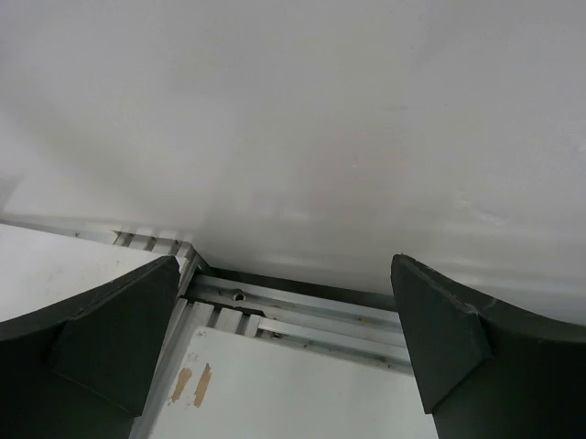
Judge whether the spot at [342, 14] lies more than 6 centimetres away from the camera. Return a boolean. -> true
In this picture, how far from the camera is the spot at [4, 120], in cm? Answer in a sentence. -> The distance between the lens and the spot at [4, 120] is 26.1 centimetres.
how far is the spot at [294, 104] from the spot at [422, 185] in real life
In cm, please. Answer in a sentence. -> The real-world distance between the spot at [422, 185] and the spot at [294, 104] is approximately 8.8 centimetres.
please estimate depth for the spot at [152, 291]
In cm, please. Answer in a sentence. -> The estimated depth of the spot at [152, 291] from the camera is 12.7 centimetres.
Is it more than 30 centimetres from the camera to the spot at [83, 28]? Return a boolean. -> false
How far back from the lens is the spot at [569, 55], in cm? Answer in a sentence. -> The distance from the camera to the spot at [569, 55] is 13.2 centimetres.
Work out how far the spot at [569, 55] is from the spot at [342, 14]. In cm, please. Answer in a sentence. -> Measured in 3D, the distance from the spot at [569, 55] to the spot at [342, 14] is 8.6 centimetres.
